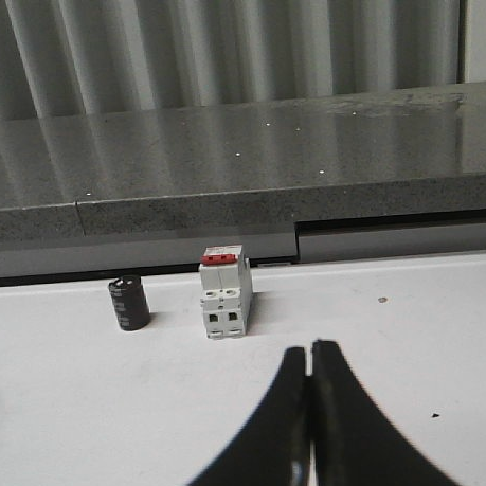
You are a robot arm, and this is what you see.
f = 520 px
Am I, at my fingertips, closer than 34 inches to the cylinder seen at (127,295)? Yes.
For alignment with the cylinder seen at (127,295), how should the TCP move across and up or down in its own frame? Left: 6.8 inches, down: 5.8 inches.
